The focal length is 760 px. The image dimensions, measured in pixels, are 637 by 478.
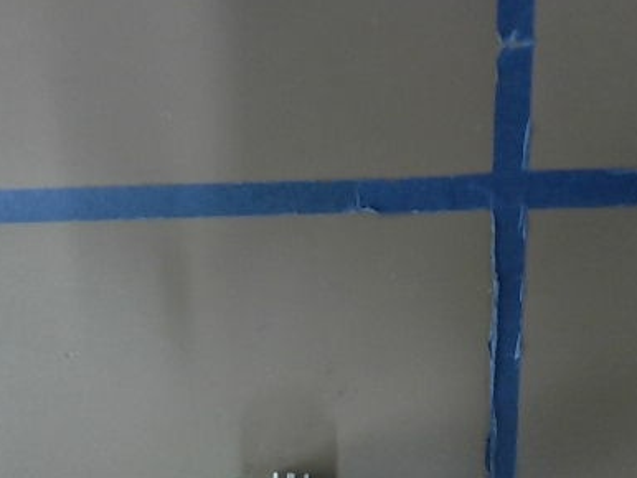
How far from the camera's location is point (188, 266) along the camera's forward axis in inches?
8.72

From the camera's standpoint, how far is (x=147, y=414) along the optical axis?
9.10 inches

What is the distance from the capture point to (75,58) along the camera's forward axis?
20.9cm

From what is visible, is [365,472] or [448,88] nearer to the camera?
[448,88]

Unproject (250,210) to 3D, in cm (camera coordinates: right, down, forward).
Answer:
(-2.0, -0.8, 21.8)

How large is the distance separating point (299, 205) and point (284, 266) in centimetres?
1.8

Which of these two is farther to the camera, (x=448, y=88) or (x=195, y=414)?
(x=195, y=414)

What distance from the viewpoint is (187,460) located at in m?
0.235

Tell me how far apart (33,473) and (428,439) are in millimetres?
124

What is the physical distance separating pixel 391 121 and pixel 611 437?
11.7 centimetres

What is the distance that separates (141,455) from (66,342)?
43 millimetres

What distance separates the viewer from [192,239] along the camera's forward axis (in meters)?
0.220

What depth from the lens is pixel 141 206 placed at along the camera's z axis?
8.57 inches

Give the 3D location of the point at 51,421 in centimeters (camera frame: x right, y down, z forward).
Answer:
(-8.3, 5.7, 23.2)

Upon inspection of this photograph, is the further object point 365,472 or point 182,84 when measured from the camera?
point 365,472

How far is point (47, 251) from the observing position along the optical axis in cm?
22.0

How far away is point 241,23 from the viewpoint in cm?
20.7

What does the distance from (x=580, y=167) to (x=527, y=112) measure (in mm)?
21

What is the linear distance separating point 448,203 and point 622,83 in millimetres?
56

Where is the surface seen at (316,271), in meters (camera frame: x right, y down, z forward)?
(-0.001, 0.009, 0.222)

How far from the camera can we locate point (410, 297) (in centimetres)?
22.3
